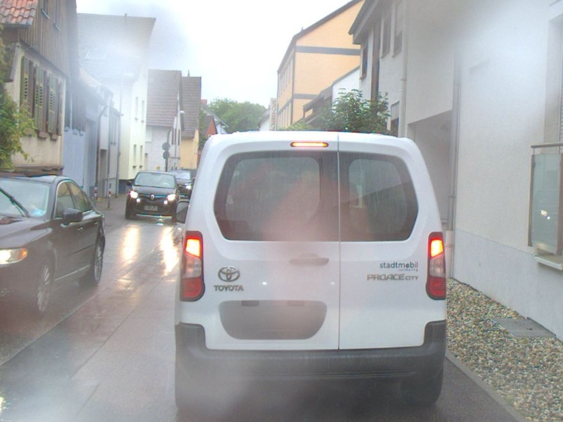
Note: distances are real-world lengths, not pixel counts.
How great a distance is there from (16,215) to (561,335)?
18.1 feet

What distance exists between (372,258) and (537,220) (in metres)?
4.34

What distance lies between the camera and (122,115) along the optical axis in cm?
4797

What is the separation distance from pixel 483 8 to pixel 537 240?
483cm

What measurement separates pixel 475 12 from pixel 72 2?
16861 mm

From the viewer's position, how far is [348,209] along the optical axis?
5.53 meters

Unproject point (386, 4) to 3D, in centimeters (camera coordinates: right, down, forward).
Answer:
(286, -538, 2383)

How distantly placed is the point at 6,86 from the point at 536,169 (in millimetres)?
12145

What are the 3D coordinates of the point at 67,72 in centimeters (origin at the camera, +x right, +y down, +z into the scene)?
(-641, -398, 2726)

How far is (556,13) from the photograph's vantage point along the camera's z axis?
900 cm

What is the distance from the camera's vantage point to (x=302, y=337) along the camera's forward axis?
5.47 meters

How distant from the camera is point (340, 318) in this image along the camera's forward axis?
17.9 ft

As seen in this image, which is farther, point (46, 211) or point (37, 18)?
point (37, 18)

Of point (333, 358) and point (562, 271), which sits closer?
point (333, 358)

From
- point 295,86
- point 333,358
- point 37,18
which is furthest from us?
point 295,86

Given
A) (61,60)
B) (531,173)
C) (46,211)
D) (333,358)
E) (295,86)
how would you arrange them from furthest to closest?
(295,86) → (61,60) → (46,211) → (531,173) → (333,358)

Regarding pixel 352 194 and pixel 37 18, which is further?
pixel 37 18

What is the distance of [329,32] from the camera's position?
53880mm

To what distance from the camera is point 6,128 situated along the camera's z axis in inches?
721

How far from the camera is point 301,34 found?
54.0 m

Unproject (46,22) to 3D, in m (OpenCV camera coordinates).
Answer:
(-5.86, -4.50, 22.66)

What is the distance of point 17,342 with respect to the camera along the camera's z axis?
842 centimetres

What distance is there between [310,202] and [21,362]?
4.84 m
